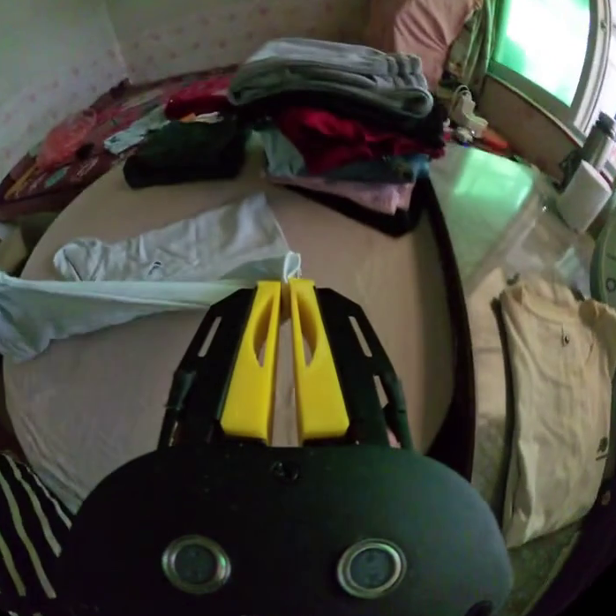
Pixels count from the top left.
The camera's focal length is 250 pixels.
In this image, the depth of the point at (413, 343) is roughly 33.2 centimetres.
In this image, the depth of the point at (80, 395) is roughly 27.7 centimetres.
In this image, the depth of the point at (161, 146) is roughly 45.8 centimetres.
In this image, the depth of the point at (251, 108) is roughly 30.2 centimetres.
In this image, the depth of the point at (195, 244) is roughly 40.7 centimetres.
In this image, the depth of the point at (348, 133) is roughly 28.4 centimetres.
